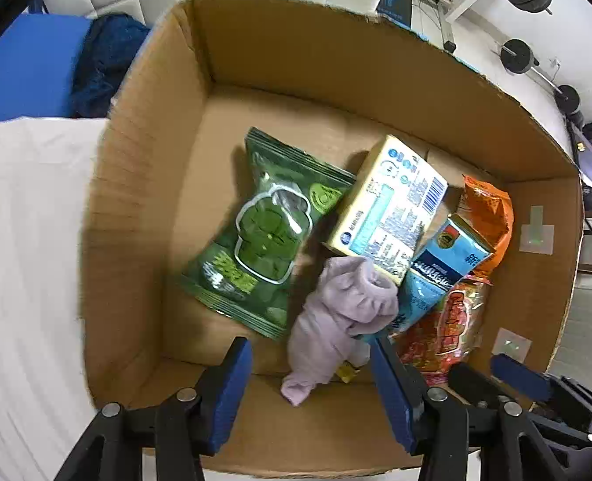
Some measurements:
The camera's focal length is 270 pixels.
Measure the surface at (492, 110) to the surface at (343, 351), straight line.
20.7 centimeters or so.
Could you estimate how far the surface at (257, 388) is from the camera?
18.3 centimeters or so.
the depth at the surface at (343, 351)?
It's roughly 17.2 centimeters from the lens.
Depth estimate for the surface at (492, 110), please.
Roughly 13.8 centimeters from the viewpoint.
